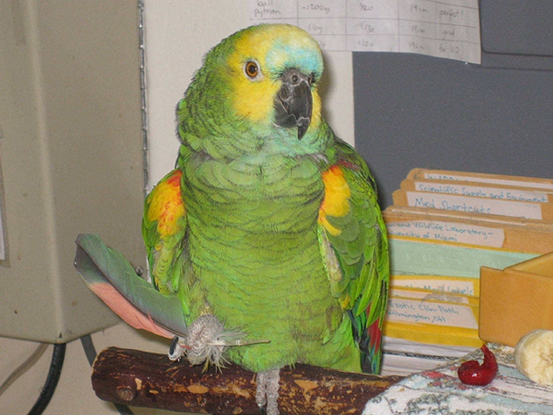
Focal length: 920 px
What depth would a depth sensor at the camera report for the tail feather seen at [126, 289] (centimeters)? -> 67.5
